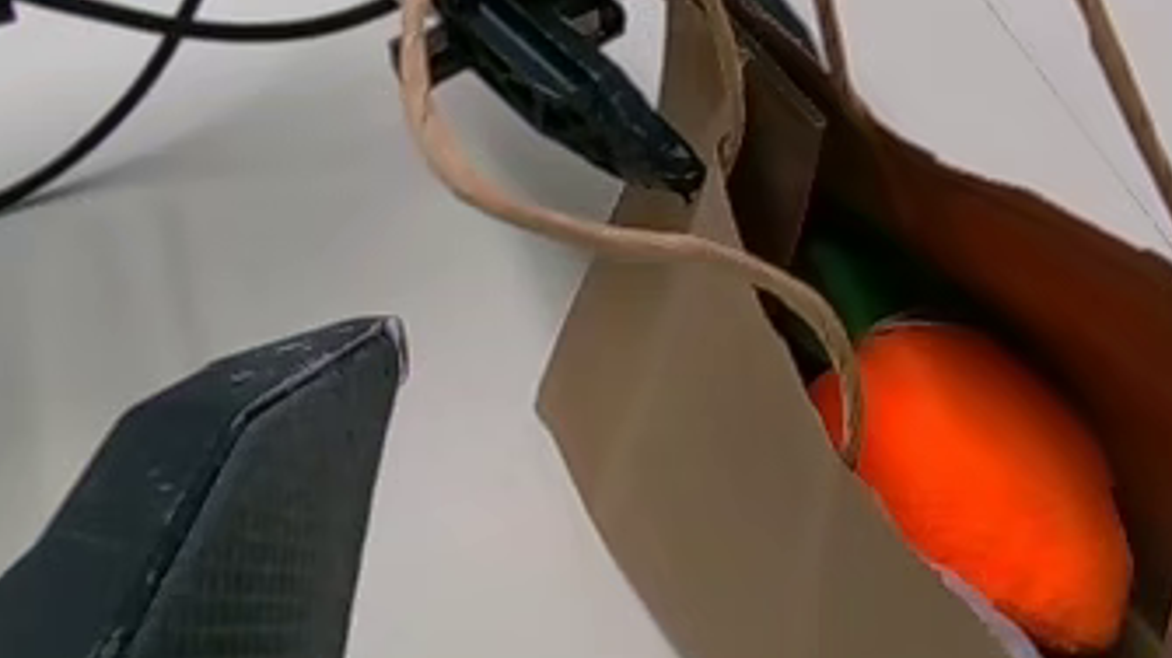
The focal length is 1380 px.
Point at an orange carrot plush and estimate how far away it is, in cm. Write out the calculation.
Pixel: (984, 467)
Opposite edges: (862, 346), (1124, 608)
Size in pixels = sqrt((1124 - 862)^2 + (608 - 346)^2) = 371 px
Real size ≈ 8.3 cm
Distance from the camera = focal length * real size / size in pixels = 1380 * 8.3 / 371 = 30.9 cm
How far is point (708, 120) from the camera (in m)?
0.319
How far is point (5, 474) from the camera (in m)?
0.371
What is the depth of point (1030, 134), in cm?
46.5
